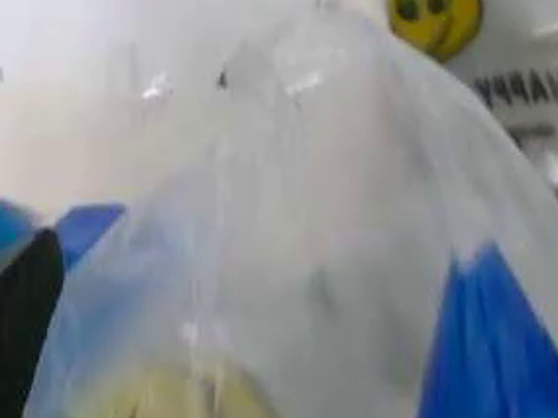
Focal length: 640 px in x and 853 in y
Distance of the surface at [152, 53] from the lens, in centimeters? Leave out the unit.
68.5
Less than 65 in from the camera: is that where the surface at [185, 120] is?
yes
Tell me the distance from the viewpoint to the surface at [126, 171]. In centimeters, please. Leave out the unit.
74.3
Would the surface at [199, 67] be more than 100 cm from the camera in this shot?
no
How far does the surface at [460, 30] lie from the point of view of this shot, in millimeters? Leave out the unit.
487
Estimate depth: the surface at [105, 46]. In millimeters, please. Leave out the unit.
723
